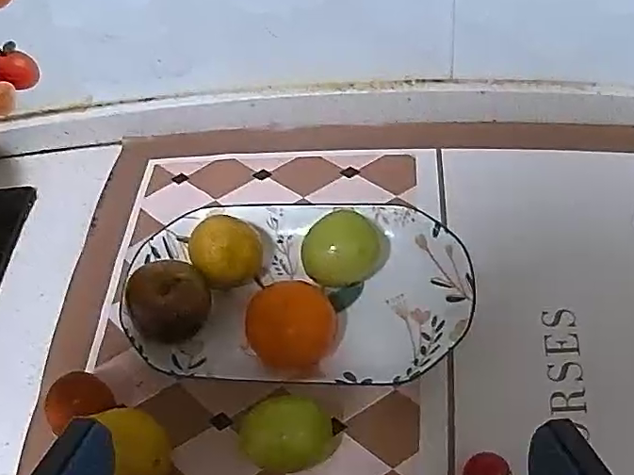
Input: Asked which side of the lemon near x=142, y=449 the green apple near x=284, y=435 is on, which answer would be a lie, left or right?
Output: left
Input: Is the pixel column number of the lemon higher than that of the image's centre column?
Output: no
